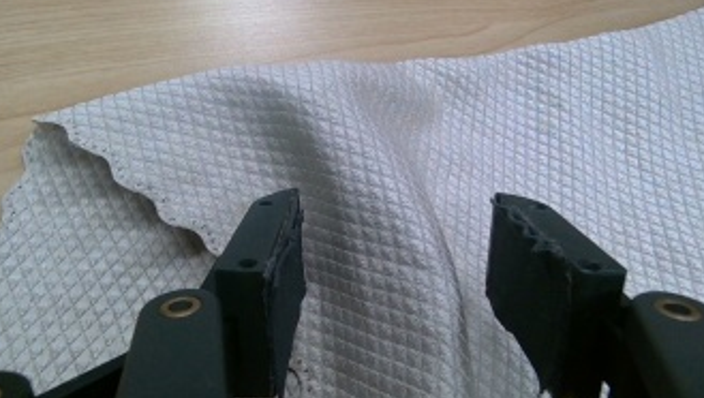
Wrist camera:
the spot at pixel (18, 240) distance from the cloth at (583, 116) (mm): 157
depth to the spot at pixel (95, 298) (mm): 98
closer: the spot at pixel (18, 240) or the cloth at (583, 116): spot at pixel (18, 240)
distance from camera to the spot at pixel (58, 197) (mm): 109
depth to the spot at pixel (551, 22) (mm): 184
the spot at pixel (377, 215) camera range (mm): 101
